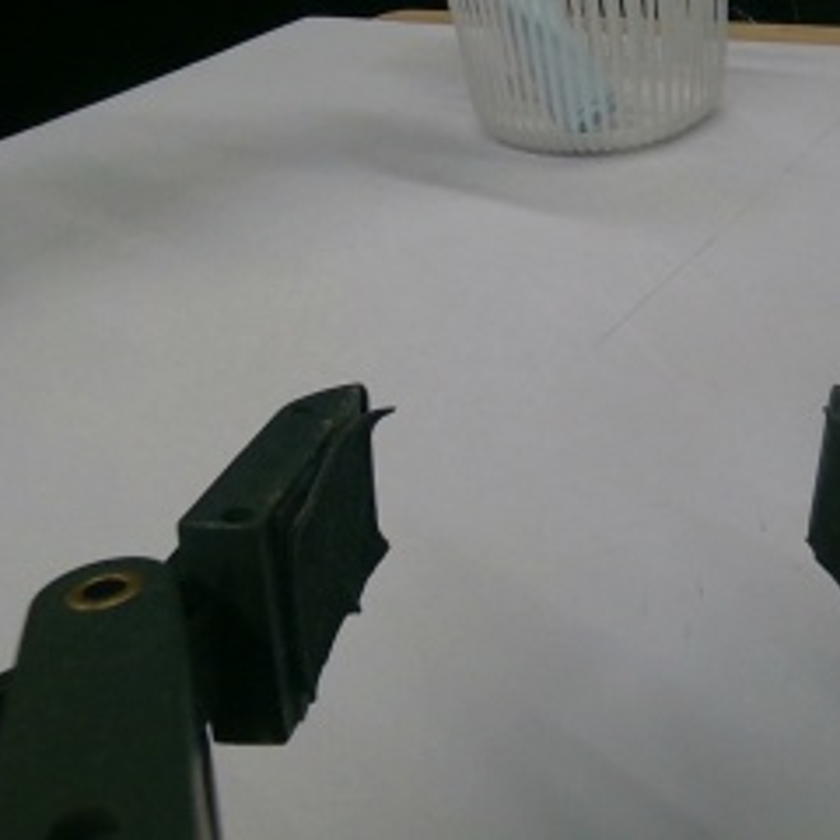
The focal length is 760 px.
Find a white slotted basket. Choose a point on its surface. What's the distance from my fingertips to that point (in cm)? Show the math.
Where the fingertips would meet: at (594, 464), depth ~ 11.2 cm
White slotted basket: at (593, 75), depth ~ 32.0 cm
Forward = object depth - fingertip depth = 32.0 - 11.2 = 20.8 cm
Right of the fingertips ~ 1.6 cm
Down from the fingertips ~ -15.2 cm
Straight-line distance = sqrt(forward**2 + right**2 + down**2) = sqrt(20.8**2 + 1.6**2 + (-15.2)**2) = 25.8 cm
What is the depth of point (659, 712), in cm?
14.7
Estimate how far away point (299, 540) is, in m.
0.074
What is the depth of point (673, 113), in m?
0.335
